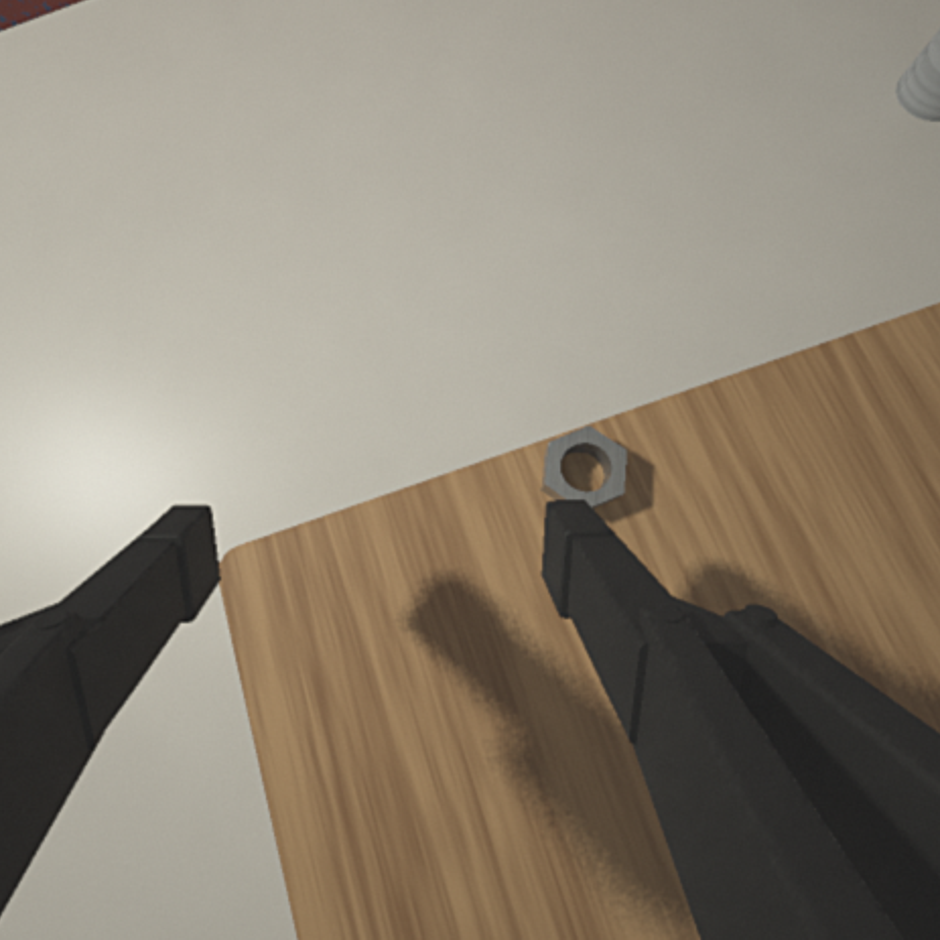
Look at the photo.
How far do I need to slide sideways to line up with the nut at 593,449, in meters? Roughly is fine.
right: 0.07
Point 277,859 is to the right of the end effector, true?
no
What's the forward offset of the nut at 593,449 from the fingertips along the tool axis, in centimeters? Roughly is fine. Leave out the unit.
5
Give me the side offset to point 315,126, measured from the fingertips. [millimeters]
left: 36
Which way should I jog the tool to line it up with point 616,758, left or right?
right
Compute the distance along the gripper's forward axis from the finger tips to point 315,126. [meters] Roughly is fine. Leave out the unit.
0.15
